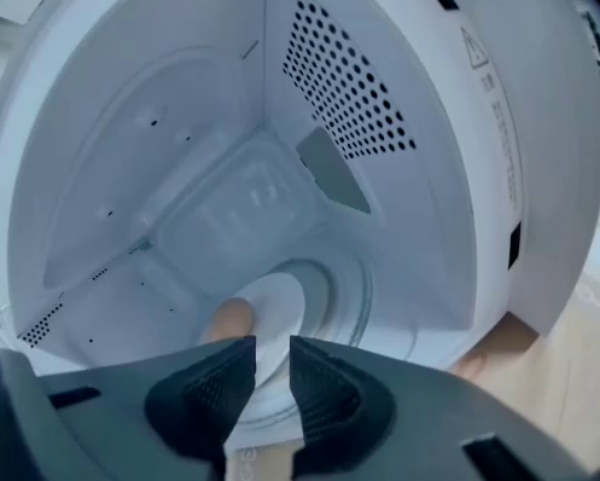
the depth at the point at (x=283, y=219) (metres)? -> 0.279 metres or so.
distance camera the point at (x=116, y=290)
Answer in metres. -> The camera is 0.163 metres from the point at (x=116, y=290).
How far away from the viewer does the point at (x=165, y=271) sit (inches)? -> Depth: 10.1 inches.
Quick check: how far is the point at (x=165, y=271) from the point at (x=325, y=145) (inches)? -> Looks like 12.0 inches.
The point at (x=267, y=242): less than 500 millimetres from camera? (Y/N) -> Y
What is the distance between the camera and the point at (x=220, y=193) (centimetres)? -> I'd say 25.1 centimetres.
